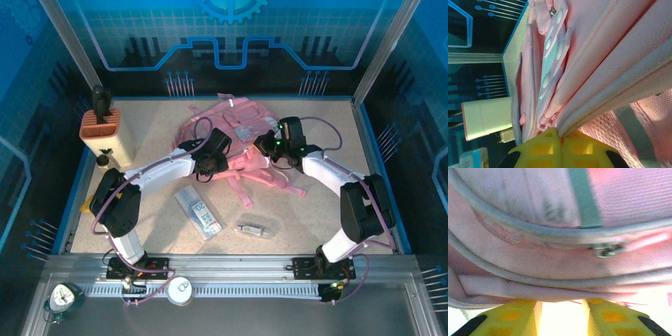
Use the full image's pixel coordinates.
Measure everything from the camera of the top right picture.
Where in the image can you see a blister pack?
(553,46)

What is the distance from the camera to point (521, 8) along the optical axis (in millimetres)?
479

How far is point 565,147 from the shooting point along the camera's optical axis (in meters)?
0.07

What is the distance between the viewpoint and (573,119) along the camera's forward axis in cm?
7.3

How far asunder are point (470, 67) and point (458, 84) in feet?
0.32

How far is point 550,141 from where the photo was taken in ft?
0.24

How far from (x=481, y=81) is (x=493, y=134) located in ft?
0.91

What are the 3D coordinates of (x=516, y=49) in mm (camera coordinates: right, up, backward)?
(-176, 146, -551)

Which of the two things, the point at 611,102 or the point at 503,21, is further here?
the point at 503,21

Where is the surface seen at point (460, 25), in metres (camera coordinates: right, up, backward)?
(-0.364, 0.219, -0.494)

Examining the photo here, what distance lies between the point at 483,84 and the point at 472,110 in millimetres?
277

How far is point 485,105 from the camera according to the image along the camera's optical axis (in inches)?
19.50

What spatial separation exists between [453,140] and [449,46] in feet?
1.35

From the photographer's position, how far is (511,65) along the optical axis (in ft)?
2.06

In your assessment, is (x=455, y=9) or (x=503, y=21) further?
(x=503, y=21)

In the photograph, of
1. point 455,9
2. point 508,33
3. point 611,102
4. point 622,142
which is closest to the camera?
point 611,102

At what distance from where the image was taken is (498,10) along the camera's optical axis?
1.534ft

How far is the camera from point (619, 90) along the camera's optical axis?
0.06m
